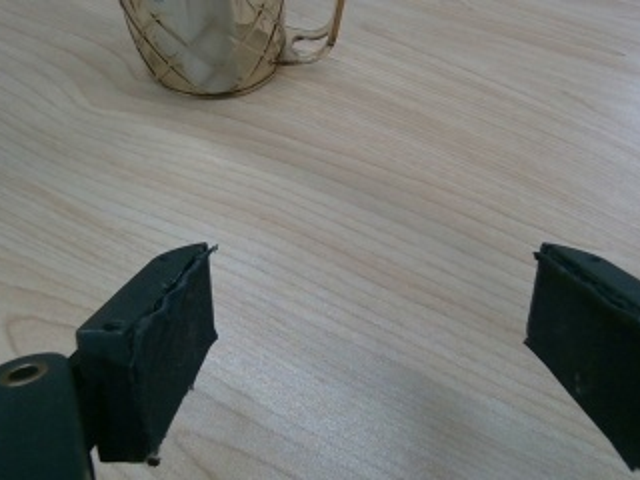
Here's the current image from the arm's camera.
Operator: For my depth test, please say which of the point at (365, 89) and the point at (153, 357) is the farther object. Use a full sentence.
Robot: Given the point at (365, 89) and the point at (153, 357), the farther one from the lens is the point at (365, 89).
Operator: What's the depth to the point at (383, 117)? Use a full sentence.
Robot: The picture puts the point at (383, 117) at a depth of 20.4 centimeters.
Operator: What's the depth of the mug @ (213, 45) in this frame? Use a full sentence.
Robot: The range from the camera to the mug @ (213, 45) is 18.6 centimeters.
Operator: Find the distance between the mug @ (213, 45) and the point at (153, 357). Use a full sentence.
Robot: The straight-line distance between the mug @ (213, 45) and the point at (153, 357) is 15.7 centimeters.
